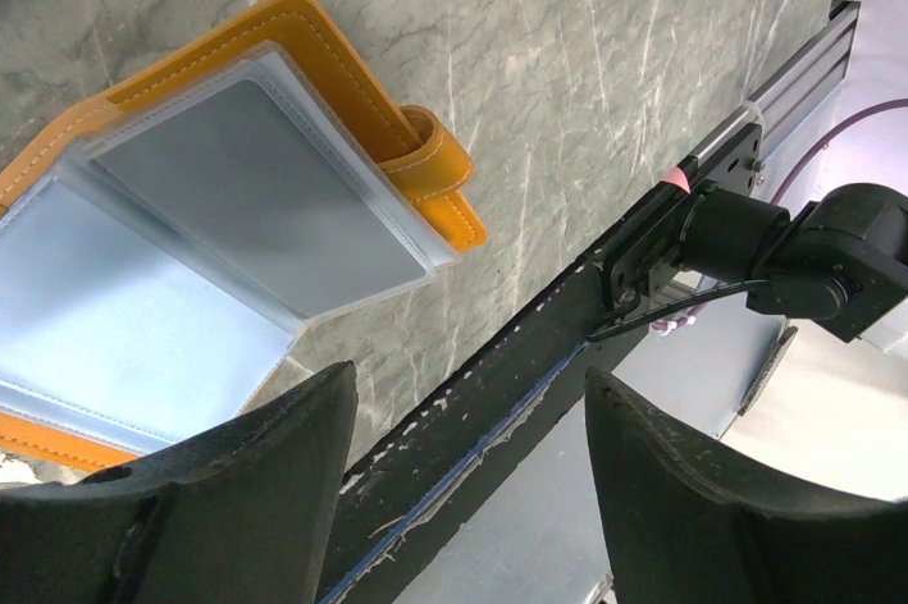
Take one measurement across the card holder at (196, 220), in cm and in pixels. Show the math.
Actual span ≈ 10.3 cm
Edges: (78, 105), (265, 376)
Span in pixels = √((265 - 78)² + (376 - 105)²) = 329 px
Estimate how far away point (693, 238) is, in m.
0.387
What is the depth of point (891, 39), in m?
0.503
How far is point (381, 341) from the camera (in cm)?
25.2
